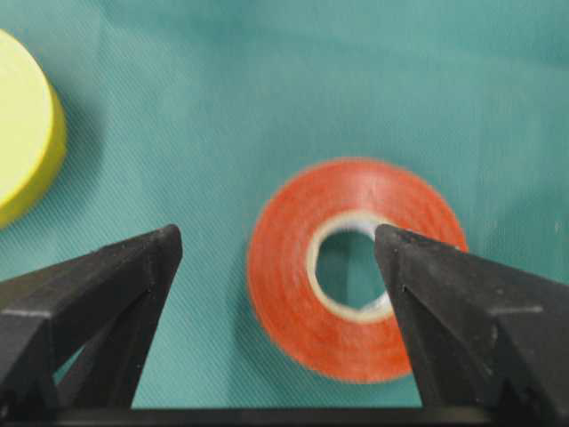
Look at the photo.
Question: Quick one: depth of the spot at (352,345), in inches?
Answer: 7.2

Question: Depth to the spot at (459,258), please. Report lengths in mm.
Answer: 115

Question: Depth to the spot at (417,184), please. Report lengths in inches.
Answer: 7.8

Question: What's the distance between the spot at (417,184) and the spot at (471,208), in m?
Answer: 0.033

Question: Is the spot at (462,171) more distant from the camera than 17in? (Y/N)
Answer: N

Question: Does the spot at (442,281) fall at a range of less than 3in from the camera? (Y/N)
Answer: N

